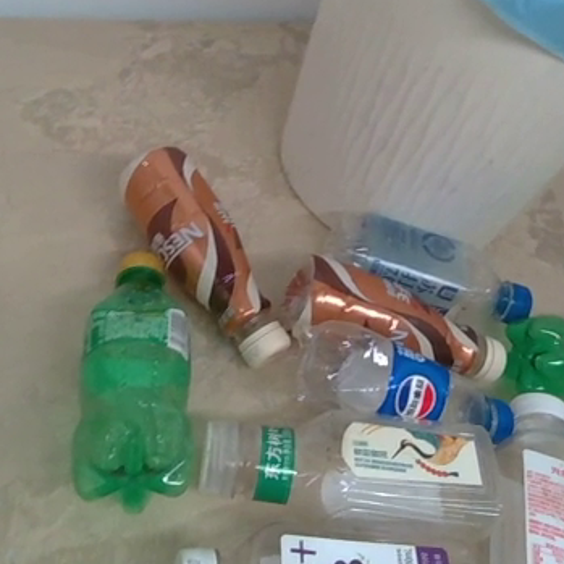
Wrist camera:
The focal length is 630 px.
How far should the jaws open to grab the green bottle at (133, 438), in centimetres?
5.7 centimetres
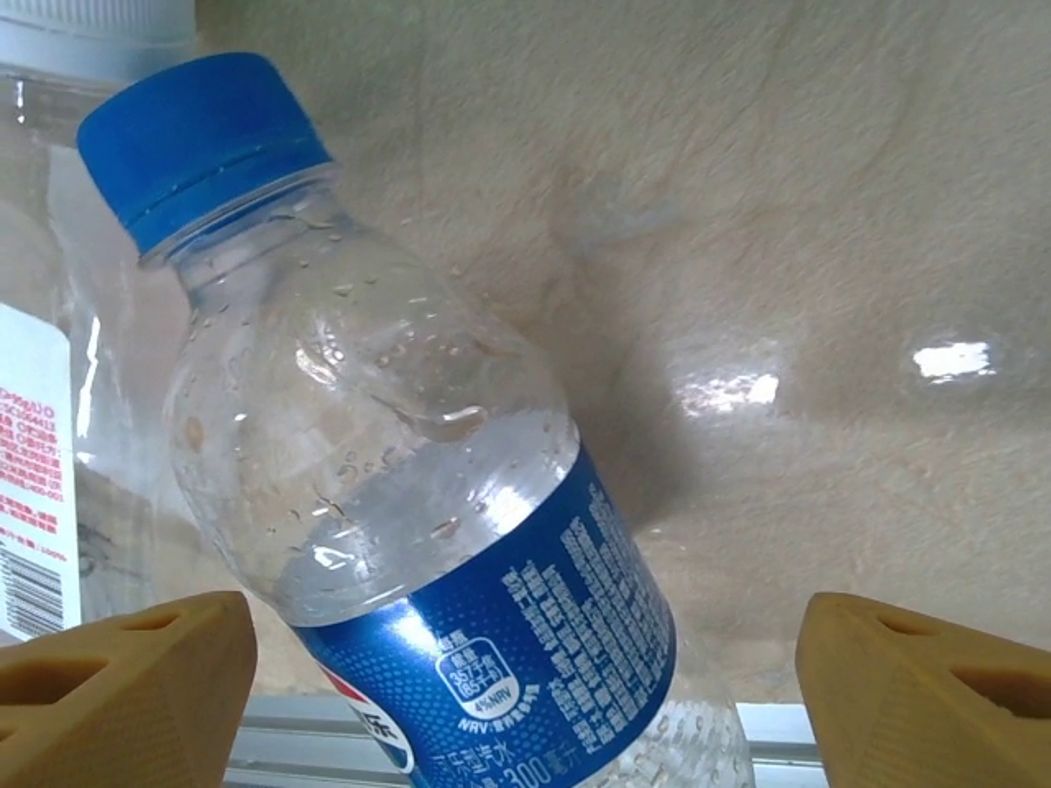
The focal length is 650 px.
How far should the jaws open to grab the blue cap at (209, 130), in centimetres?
1.7 centimetres
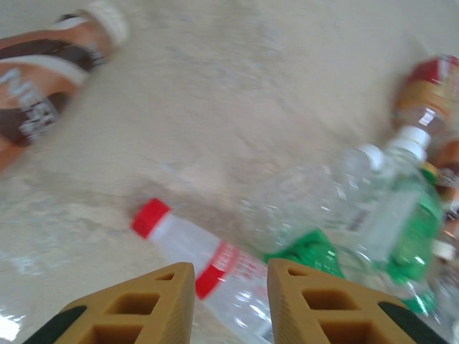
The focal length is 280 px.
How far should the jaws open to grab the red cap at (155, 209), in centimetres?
1.5 centimetres
